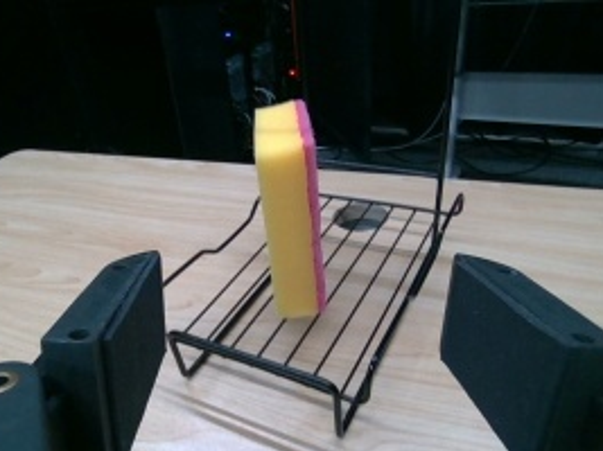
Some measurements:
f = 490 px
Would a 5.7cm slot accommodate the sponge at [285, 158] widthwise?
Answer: Yes
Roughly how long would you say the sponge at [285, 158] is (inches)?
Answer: It's 4.9in long.
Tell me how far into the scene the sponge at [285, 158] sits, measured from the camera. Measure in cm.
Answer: 23.8cm or so.
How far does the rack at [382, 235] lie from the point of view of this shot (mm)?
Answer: The camera is 418mm from the rack at [382, 235].
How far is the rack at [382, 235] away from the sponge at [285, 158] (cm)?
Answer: It's about 20.3cm.
